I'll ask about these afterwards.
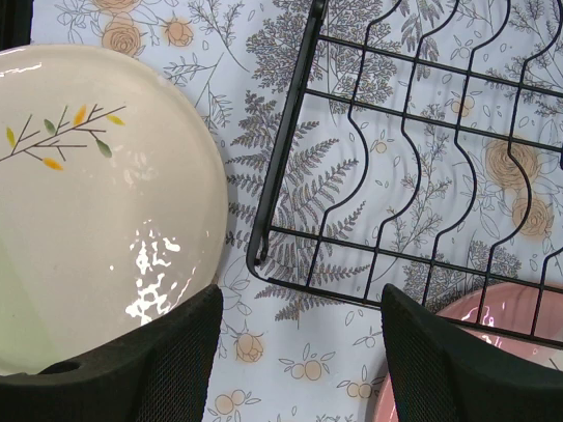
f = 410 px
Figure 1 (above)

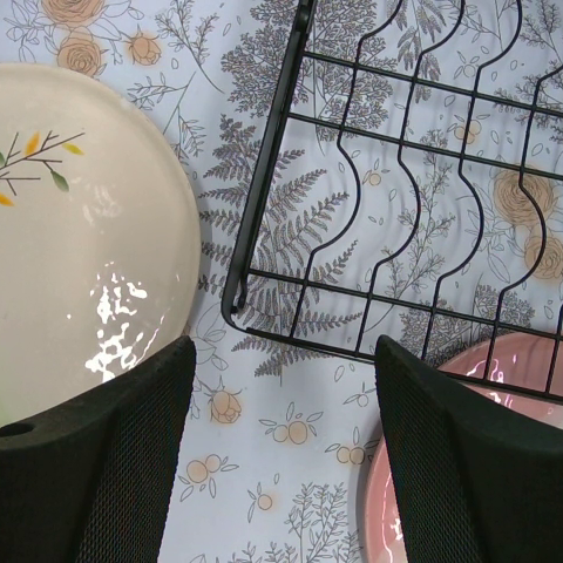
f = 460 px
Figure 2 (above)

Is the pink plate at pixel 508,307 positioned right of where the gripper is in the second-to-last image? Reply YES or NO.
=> YES
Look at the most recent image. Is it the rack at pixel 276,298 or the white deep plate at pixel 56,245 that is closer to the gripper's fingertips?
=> the rack
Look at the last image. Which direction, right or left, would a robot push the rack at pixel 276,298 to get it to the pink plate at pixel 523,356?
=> right
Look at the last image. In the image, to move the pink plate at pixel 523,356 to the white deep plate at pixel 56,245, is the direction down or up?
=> up
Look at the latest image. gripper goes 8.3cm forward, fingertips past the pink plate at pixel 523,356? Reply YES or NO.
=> YES
